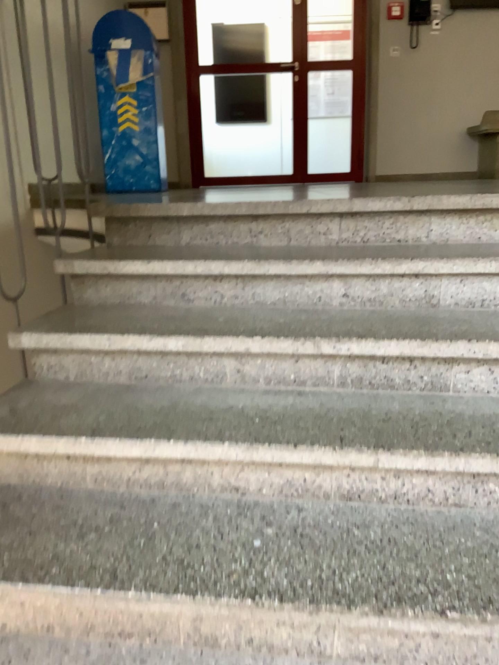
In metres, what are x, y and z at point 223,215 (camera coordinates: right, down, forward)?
(-0.09, -0.41, 2.07)

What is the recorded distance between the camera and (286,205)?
81.5 inches

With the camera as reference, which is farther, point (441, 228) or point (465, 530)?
point (441, 228)

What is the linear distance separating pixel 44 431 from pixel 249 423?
518mm

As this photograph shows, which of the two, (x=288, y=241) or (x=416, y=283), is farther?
(x=288, y=241)

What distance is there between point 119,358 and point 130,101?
7.99 ft

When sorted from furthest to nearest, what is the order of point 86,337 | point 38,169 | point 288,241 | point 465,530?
point 38,169, point 288,241, point 86,337, point 465,530

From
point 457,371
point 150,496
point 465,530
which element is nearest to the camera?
point 465,530

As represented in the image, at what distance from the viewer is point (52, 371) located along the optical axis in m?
1.72

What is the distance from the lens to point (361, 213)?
6.51 ft

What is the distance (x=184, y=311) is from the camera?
1.79m

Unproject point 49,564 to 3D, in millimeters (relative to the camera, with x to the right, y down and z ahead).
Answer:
(-411, 492, 1146)

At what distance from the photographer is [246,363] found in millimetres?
1566

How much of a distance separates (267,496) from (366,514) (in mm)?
234

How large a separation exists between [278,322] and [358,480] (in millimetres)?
548

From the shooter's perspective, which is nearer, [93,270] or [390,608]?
[390,608]

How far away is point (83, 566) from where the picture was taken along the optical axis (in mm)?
1136

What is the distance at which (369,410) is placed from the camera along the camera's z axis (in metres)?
1.43

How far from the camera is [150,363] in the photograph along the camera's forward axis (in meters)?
1.62

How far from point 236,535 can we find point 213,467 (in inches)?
7.3

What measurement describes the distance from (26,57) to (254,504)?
268cm

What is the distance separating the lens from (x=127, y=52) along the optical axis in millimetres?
3441

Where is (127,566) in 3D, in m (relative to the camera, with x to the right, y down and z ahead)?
(-0.25, 0.49, 1.13)
